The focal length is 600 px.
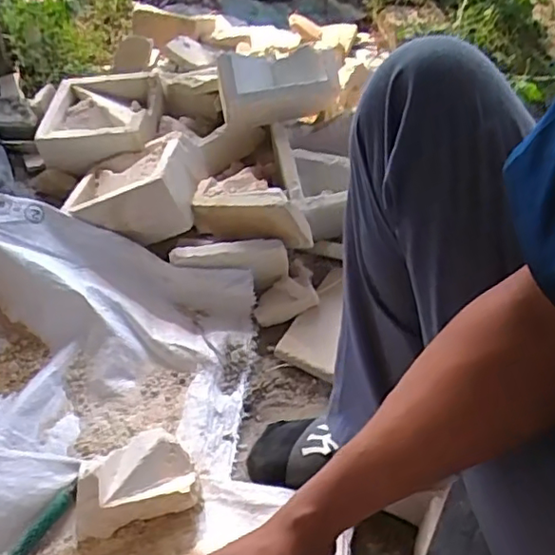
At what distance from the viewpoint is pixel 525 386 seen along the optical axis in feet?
1.354

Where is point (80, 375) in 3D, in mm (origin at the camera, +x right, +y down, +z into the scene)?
(-270, 135, 816)

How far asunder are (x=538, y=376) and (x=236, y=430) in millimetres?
454

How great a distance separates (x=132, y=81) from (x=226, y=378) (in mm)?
667

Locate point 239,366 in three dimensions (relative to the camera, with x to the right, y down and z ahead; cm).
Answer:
(-5.3, 12.6, 85.1)

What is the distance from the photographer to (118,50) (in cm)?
150.6

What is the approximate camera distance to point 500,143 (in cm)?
50.3

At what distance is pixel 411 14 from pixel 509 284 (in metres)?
1.559

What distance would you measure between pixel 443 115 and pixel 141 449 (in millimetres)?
488

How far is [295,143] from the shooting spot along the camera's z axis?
106.3 cm

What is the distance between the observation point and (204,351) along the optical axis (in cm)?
85.6

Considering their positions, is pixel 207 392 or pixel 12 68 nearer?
pixel 207 392

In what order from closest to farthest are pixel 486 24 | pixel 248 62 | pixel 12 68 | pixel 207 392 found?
pixel 207 392 → pixel 248 62 → pixel 12 68 → pixel 486 24

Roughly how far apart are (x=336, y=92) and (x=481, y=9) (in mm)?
803

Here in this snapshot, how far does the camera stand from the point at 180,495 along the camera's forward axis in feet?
2.173

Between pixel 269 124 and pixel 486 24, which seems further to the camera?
pixel 486 24

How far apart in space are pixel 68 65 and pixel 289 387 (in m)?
0.923

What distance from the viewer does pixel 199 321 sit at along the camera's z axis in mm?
914

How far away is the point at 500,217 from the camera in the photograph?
498mm

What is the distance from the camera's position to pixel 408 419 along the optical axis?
17.24 inches

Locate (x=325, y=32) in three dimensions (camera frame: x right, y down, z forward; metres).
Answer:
(0.139, -0.712, 1.760)

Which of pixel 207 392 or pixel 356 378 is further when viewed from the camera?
pixel 207 392

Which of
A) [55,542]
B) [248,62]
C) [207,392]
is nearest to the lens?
[55,542]
